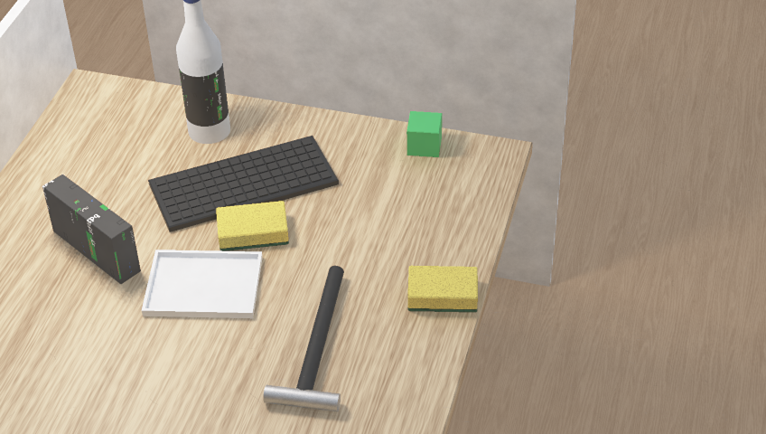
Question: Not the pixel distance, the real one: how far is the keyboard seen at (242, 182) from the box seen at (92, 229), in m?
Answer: 0.30 meters

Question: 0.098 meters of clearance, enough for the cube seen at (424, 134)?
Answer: yep

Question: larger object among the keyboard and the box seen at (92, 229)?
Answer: the keyboard

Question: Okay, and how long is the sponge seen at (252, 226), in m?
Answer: 0.11 meters

